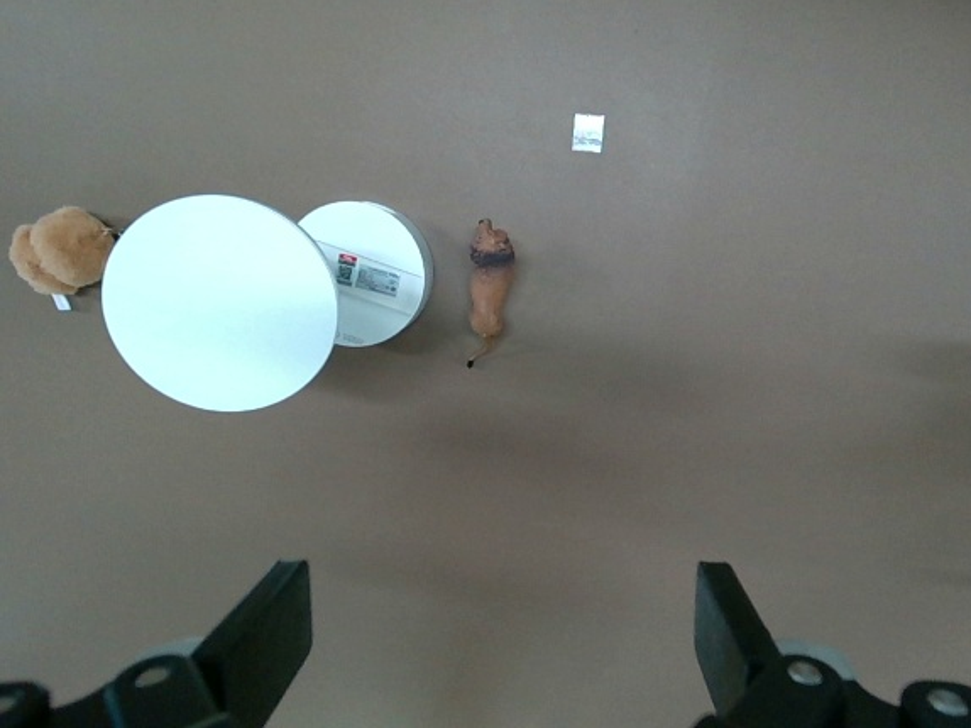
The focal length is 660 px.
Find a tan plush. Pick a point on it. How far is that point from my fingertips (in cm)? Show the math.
Where the fingertips would meet: pixel (505, 577), depth: about 16.4 cm
Tan plush: pixel (61, 253), depth: about 51.1 cm
Ahead = object depth - fingertip depth = 51.1 - 16.4 = 34.7 cm
Right of the fingertips: about -37.1 cm
Down from the fingertips: about -12.2 cm
Straight-line distance = sqrt(ahead^2 + right^2 + down^2) = sqrt(34.7^2 + (-37.1)^2 + (-12.2)^2) = 52.2 cm
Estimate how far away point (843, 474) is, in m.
0.586
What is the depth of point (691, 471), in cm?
58.6
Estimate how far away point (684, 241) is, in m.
0.551
